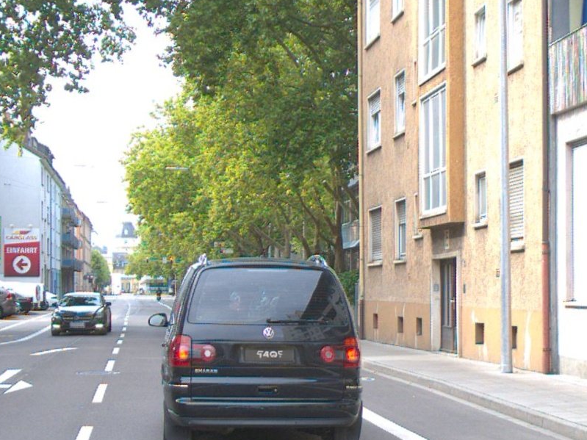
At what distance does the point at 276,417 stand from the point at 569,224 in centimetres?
996

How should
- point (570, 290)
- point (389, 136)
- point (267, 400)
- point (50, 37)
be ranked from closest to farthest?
point (267, 400), point (570, 290), point (389, 136), point (50, 37)

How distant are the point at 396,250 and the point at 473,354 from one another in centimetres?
703

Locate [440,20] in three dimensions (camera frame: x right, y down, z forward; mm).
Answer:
(3013, -3891, 24425)

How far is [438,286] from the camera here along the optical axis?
25677mm

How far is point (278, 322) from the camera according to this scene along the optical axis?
948cm

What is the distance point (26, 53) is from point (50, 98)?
2.44 metres

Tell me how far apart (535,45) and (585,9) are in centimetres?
110

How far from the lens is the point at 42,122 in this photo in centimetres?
5424

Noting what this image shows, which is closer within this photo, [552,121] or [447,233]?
[552,121]

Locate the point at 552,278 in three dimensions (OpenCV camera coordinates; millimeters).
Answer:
(4086, 878, 18551)

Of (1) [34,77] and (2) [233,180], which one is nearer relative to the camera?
(1) [34,77]

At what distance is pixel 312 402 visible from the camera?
947 cm

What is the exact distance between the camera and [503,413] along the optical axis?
1438cm

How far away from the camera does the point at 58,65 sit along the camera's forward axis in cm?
5064

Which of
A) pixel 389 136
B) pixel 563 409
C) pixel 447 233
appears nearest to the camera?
pixel 563 409

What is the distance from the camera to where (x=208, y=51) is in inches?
1556

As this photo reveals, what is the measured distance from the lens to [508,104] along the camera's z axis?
20.8 meters

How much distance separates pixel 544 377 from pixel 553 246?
85.5 inches

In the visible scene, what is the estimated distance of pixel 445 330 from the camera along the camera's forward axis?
84.0ft

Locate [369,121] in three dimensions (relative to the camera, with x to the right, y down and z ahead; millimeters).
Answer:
(2127, -2596, 33085)

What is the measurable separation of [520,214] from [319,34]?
24.5m

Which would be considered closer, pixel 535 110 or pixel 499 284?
pixel 535 110
